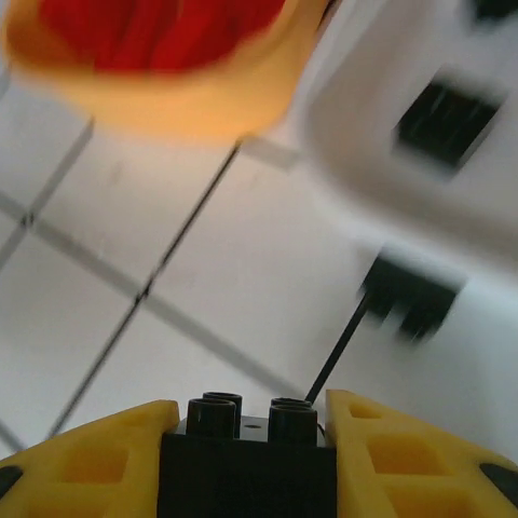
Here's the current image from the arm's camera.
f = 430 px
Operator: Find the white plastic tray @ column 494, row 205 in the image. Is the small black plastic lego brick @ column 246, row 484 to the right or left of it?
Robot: left
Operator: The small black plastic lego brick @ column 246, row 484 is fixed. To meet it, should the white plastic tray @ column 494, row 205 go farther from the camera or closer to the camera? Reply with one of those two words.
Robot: closer
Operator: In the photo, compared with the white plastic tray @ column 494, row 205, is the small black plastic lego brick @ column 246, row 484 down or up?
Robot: down
